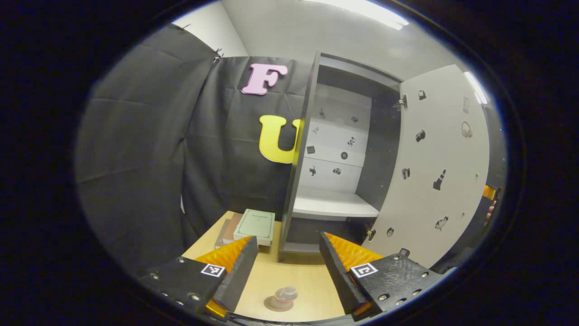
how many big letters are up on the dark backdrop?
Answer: two letters
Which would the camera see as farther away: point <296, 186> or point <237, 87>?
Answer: Point <237, 87>
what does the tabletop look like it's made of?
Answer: it looks like light-coloured wood.
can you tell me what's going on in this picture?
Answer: a gripper with two orange-lined fingers is over a table with some books and a small object on it, next to an open cabinet and a black backdrop with big colourful letters.
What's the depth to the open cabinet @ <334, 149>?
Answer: 71.7 centimeters
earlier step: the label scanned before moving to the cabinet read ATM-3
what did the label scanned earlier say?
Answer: the label read ATM-3.
